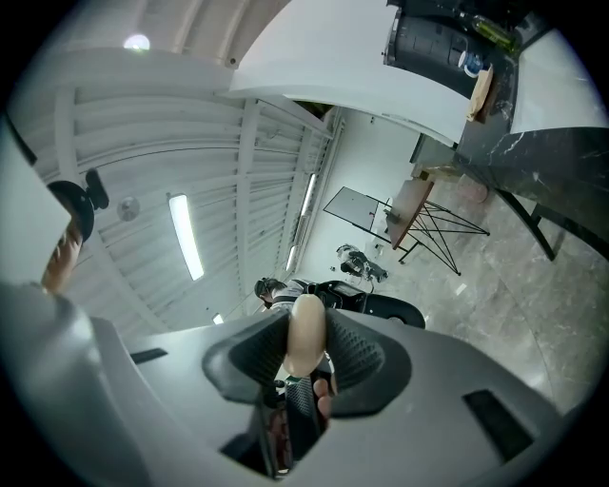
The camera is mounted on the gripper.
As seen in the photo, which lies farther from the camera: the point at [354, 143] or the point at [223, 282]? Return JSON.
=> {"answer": "point at [354, 143]"}
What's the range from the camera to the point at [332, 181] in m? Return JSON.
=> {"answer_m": 4.55}
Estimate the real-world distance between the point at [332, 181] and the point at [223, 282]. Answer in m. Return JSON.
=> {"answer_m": 4.33}
